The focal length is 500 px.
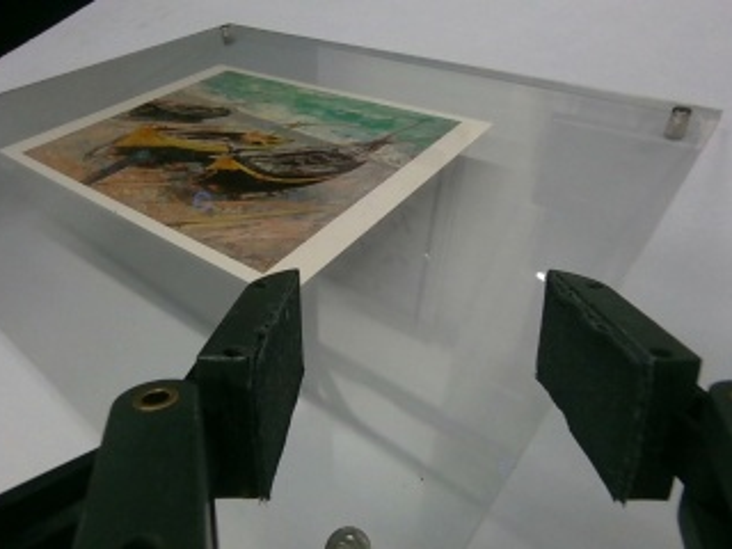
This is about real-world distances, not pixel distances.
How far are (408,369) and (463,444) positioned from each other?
3.3cm

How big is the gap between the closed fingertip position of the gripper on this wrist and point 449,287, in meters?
0.078

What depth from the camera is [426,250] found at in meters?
0.202

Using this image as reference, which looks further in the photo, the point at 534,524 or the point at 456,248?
the point at 456,248

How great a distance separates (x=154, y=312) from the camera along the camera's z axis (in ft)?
0.718

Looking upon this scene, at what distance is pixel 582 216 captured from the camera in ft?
0.639

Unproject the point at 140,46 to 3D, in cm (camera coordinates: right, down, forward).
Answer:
(-18.3, -18.5, 40.6)

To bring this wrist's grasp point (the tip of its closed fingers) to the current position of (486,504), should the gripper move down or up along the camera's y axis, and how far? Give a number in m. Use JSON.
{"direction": "down", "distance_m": 0.056}

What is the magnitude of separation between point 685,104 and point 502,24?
0.127m

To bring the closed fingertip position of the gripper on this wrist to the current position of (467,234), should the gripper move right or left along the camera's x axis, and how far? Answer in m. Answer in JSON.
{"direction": "right", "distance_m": 0.030}

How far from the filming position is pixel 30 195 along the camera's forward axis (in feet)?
0.993

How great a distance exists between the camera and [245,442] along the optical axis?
7.0 cm

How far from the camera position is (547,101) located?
246mm

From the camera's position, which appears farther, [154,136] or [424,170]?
[154,136]

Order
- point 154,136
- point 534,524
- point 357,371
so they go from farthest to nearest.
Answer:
point 154,136
point 357,371
point 534,524

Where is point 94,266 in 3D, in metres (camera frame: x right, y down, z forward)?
(-0.133, -0.004, 0.247)

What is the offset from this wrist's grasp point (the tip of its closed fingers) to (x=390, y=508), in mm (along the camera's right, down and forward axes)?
(-5, 58, 24)

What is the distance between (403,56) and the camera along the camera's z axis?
0.304m

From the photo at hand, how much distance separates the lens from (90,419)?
19.2cm

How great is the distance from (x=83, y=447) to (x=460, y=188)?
18.1 cm

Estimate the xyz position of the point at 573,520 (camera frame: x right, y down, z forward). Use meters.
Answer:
(0.057, 0.067, 0.134)

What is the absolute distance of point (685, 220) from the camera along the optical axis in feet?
0.603

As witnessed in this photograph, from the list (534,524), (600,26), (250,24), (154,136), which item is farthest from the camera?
(250,24)

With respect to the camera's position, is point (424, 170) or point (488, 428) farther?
point (424, 170)

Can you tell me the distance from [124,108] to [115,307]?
10.3 cm

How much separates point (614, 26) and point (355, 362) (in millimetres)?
243

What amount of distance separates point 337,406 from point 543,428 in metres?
0.066
